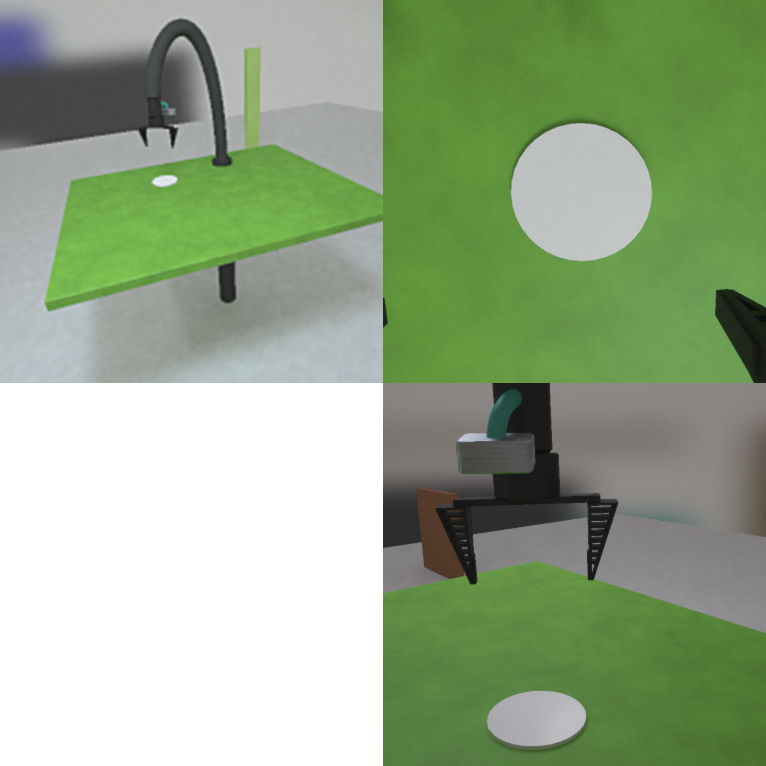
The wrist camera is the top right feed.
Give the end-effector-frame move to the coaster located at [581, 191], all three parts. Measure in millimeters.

right by 3 mm, up by 7 mm, forward by 138 mm

